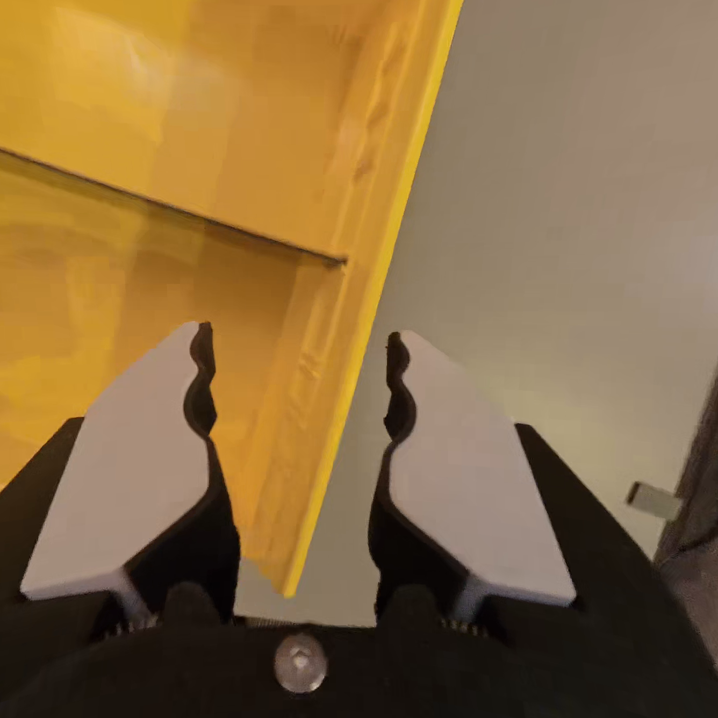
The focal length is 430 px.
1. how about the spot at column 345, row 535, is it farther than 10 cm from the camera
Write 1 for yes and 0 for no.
1
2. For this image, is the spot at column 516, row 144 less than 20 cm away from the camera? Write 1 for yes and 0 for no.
0
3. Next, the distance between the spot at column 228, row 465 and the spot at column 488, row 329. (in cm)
18.7 cm
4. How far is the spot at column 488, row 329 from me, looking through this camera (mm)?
298 mm
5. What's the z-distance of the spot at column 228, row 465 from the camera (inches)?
9.7 in
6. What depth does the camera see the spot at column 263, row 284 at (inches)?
9.6 in
